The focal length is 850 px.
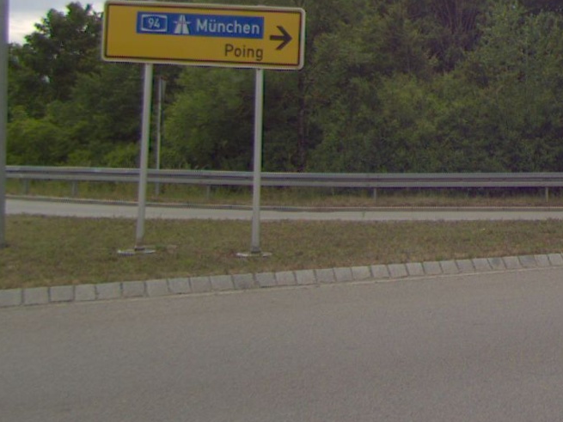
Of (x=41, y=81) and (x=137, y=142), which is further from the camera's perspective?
(x=41, y=81)

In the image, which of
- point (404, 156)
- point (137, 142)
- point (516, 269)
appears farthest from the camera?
point (137, 142)

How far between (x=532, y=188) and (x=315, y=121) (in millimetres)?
7577

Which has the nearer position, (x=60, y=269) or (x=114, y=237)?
(x=60, y=269)

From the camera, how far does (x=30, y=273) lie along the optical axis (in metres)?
8.42

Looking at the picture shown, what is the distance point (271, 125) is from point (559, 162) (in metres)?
9.25

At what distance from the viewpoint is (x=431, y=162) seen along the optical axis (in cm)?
2043

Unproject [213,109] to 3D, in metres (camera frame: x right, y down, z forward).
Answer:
(-1.91, -2.89, 26.06)

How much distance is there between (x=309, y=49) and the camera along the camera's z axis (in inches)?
368

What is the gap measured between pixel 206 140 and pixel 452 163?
8.60m

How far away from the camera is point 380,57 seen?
97.2 feet

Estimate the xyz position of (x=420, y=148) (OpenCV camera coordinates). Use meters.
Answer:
(3.41, -1.45, 20.90)

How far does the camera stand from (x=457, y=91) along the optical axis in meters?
24.7

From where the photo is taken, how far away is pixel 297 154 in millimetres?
26005

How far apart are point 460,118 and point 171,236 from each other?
11.6m

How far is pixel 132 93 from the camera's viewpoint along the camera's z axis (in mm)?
33217

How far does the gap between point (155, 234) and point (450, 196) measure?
9097 mm

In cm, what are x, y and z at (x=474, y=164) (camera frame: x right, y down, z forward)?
(473, -106, 2075)

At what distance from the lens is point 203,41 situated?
9629mm

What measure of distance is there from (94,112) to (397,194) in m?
15.5

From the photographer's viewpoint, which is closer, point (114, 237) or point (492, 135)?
point (114, 237)

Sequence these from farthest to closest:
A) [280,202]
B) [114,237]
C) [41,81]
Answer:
[41,81]
[280,202]
[114,237]

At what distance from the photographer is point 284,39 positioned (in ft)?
30.9
